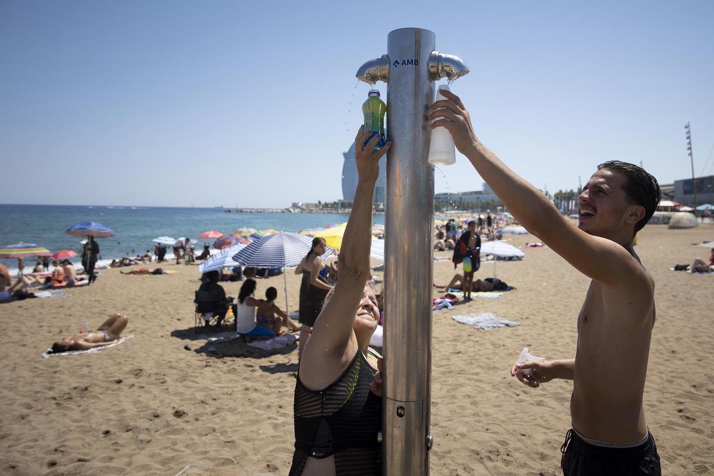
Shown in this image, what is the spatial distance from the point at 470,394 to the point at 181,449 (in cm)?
333

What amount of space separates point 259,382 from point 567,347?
496 cm

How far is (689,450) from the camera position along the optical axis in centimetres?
363

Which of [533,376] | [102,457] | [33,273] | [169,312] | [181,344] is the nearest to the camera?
[533,376]

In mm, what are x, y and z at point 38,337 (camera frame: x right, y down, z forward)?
(-6232, 1938, 7684)

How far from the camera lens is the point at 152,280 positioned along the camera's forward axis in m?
15.0

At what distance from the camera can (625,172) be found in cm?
156

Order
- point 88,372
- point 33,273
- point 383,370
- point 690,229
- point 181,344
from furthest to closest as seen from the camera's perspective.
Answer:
point 690,229
point 33,273
point 181,344
point 88,372
point 383,370

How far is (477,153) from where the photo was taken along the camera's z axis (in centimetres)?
119

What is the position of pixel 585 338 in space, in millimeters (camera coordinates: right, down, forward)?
(968, 428, 1667)

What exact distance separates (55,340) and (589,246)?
922cm

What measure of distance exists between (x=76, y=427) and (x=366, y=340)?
4.21 metres

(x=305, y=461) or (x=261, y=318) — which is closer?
(x=305, y=461)

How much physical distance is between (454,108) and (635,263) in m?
0.83

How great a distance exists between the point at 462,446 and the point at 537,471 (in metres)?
0.68

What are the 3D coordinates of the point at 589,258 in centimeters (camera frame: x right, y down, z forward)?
(70, 6, 119)

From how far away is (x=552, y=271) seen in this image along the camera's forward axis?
1539 centimetres

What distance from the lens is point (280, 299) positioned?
1162cm

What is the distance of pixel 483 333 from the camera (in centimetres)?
745

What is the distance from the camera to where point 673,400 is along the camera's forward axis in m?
4.59

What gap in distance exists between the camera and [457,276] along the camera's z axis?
38.0 feet

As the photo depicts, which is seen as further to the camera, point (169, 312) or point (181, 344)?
point (169, 312)

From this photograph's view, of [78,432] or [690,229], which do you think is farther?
[690,229]
